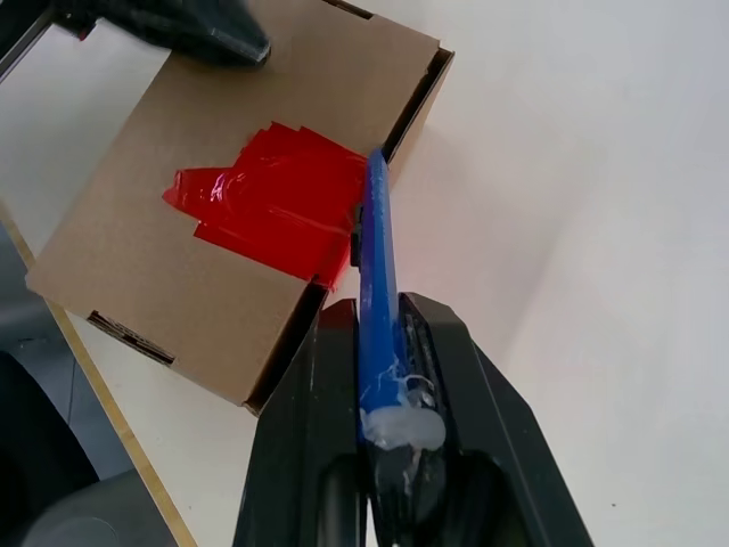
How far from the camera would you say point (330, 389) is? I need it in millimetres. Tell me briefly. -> From the lens, point (330, 389) is about 65 mm away.
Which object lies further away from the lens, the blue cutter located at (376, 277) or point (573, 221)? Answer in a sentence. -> Seen from the camera, of the blue cutter located at (376, 277) and point (573, 221) the further one is point (573, 221).
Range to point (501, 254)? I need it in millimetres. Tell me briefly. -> Point (501, 254) has a depth from the camera of 208 mm.
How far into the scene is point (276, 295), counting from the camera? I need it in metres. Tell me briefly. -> The distance between the lens and point (276, 295) is 0.129 m.
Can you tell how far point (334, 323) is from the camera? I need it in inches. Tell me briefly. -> The depth of point (334, 323) is 3.1 in.
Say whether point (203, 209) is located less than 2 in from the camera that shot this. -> No
